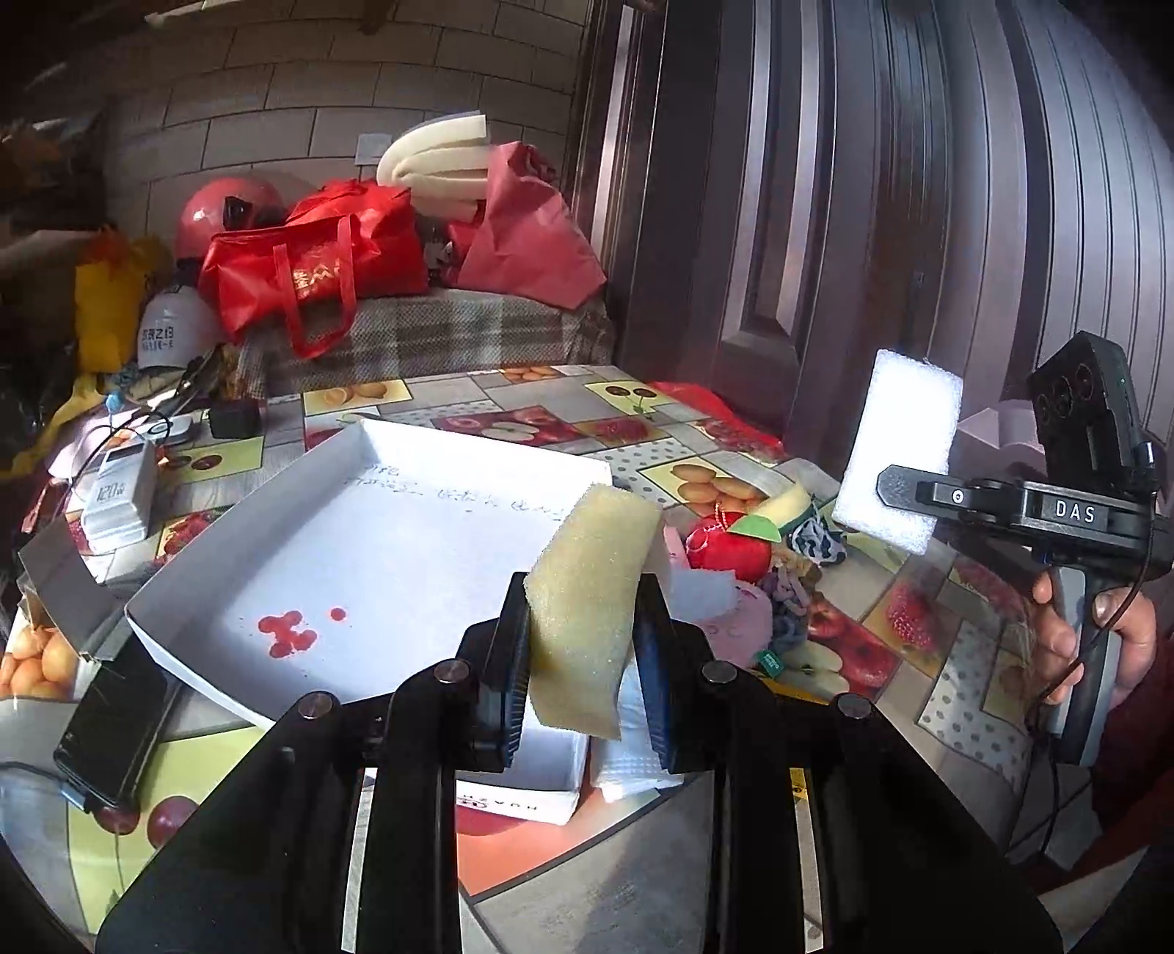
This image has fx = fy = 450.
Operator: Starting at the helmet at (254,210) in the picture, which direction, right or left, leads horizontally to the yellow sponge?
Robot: Right
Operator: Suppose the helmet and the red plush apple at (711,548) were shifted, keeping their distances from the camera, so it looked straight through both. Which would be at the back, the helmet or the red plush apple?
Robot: The helmet
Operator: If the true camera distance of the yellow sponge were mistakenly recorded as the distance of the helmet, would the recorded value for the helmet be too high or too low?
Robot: Too low
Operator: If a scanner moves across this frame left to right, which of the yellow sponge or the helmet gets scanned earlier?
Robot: The helmet
